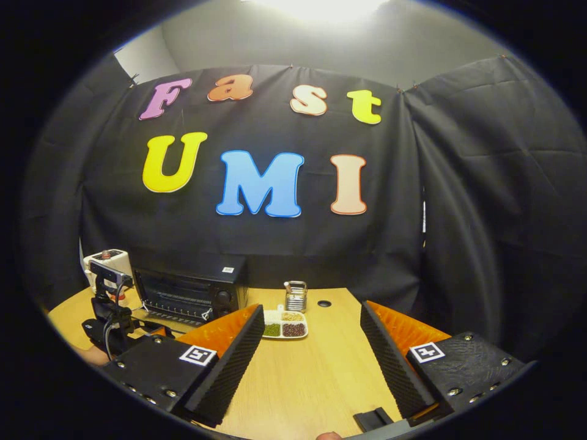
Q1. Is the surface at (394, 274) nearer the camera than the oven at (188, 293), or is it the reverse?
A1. oven at (188, 293)

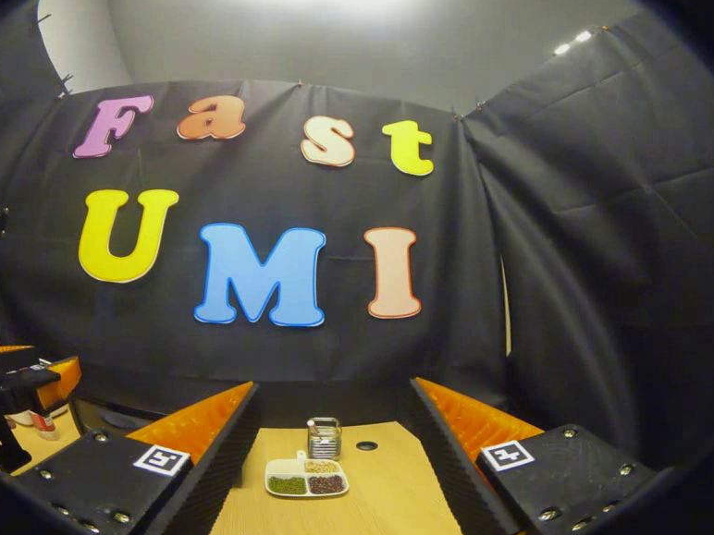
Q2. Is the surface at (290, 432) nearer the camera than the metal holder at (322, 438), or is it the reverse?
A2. metal holder at (322, 438)

